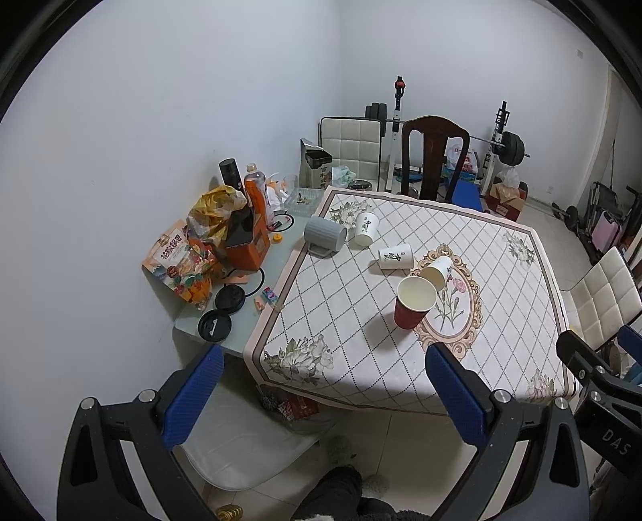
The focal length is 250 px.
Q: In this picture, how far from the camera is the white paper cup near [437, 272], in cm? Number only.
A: 57.5
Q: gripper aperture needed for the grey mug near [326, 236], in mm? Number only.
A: 119
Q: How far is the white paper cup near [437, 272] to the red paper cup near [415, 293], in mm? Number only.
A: 134
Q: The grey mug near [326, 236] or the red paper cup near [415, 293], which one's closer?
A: red paper cup
